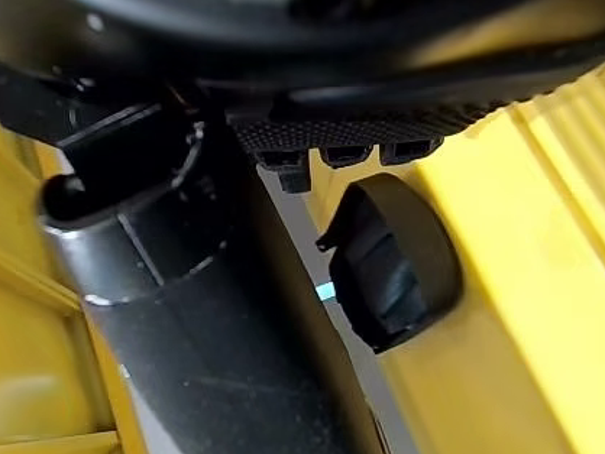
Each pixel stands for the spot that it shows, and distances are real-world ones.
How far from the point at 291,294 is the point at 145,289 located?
0.02 m

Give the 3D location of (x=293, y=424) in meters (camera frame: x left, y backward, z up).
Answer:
(0.002, -0.079, -0.037)

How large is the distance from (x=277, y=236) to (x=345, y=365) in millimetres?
32

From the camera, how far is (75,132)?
0.06 m

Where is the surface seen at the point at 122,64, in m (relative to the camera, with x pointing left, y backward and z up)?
(0.022, -0.054, 0.020)

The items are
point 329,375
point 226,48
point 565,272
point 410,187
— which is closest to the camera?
point 226,48

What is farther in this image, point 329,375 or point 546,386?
point 546,386

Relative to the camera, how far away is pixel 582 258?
0.841 ft

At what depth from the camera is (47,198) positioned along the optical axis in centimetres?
6.4

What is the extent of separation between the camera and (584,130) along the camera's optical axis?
25.9cm

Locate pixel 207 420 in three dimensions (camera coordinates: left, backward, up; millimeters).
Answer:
(17, -74, -34)

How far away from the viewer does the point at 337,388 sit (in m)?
0.08

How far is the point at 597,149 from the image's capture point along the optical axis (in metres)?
0.26

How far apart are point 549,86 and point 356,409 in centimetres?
6.8

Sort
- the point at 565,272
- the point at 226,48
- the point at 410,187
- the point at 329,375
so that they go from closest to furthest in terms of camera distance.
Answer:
1. the point at 226,48
2. the point at 329,375
3. the point at 565,272
4. the point at 410,187

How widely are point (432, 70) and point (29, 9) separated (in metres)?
0.05

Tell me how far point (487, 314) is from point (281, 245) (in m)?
0.33

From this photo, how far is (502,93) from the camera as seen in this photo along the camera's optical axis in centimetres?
6.5

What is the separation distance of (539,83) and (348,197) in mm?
351

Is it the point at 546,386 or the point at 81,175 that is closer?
the point at 81,175

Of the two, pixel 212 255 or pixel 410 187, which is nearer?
pixel 212 255

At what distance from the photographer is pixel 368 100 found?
0.209ft

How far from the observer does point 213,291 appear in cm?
6.8
